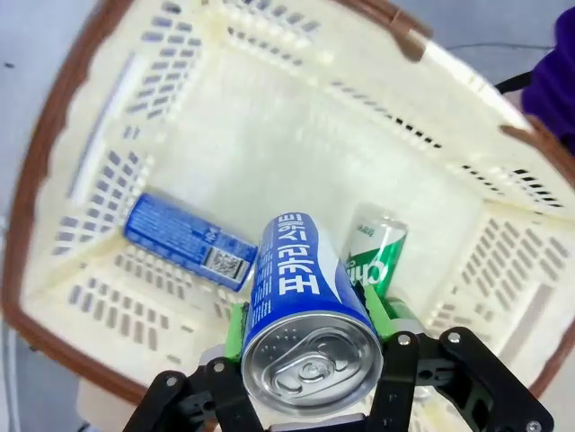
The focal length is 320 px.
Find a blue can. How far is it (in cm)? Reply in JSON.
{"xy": [160, 227], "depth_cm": 28.7}
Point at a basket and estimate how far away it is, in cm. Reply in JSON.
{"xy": [256, 110], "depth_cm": 31.8}
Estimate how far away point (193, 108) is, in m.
0.311
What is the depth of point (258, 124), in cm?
32.1
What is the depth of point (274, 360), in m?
0.108
